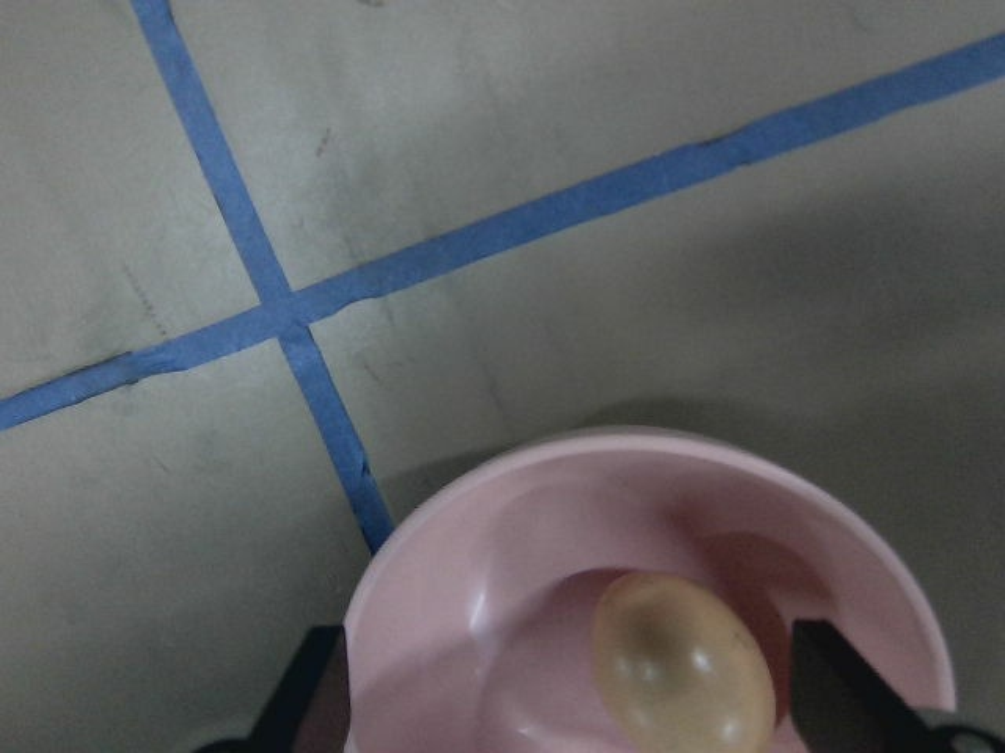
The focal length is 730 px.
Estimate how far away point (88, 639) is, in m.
0.245
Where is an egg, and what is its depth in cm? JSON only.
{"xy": [682, 678], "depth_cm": 18.0}
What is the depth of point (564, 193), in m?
0.193
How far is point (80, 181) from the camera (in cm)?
21.0
